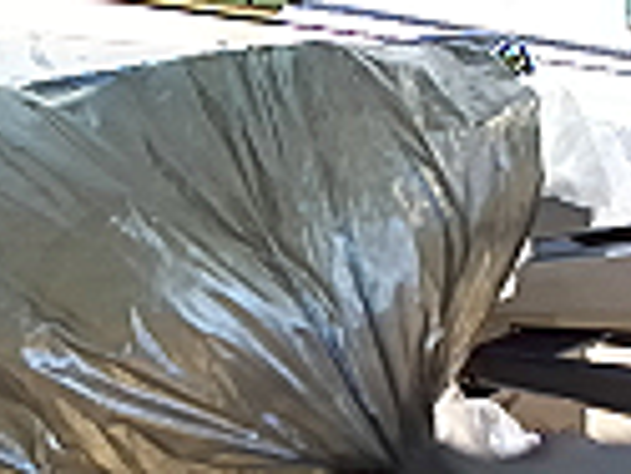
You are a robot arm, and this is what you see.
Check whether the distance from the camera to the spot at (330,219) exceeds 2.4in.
Yes.
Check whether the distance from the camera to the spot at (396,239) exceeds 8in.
No.
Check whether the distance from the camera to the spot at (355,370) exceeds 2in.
Yes.
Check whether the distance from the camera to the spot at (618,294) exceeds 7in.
Yes.
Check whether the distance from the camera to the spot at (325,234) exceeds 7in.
No.
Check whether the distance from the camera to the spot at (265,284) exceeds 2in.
Yes.
